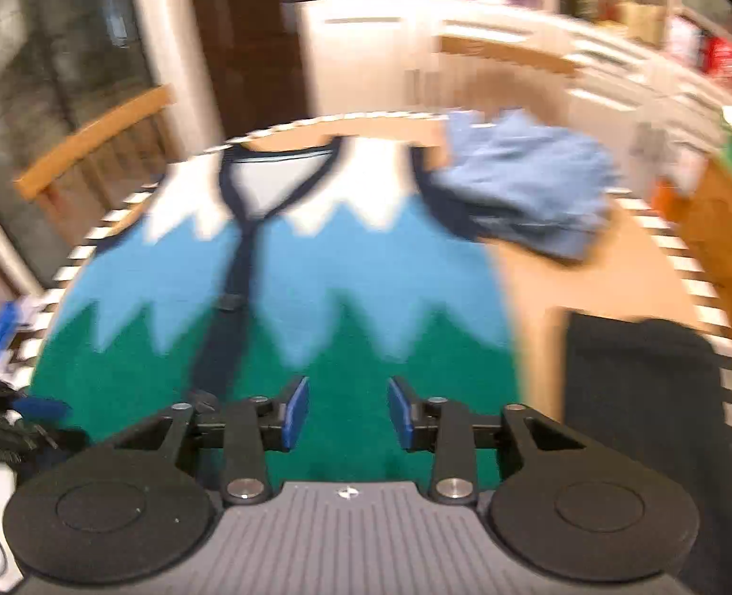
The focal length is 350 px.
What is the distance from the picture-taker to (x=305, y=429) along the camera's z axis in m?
0.222

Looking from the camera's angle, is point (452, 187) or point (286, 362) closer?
point (286, 362)

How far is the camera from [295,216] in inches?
14.90

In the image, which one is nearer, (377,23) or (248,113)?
(377,23)

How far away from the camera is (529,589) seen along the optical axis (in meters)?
0.032

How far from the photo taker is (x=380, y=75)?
1.076 m

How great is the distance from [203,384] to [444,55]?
1.130 metres

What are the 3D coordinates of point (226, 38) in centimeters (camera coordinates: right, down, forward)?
(-77.1, -146.6, 147.9)

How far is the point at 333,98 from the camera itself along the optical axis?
120.6 cm

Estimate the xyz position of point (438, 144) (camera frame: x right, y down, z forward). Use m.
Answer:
(0.110, -0.233, 0.494)

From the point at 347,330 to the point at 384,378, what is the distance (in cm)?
5.1

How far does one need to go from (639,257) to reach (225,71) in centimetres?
217.3

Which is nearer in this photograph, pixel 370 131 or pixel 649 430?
pixel 649 430

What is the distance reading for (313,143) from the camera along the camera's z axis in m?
0.511

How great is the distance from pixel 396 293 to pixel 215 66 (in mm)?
2126

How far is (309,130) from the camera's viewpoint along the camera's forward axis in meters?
0.549

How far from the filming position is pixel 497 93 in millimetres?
942

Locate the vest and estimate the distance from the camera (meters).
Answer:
(315, 277), 0.314 meters

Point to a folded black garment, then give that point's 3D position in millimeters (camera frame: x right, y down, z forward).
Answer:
(648, 400), at (209, 74, 190)
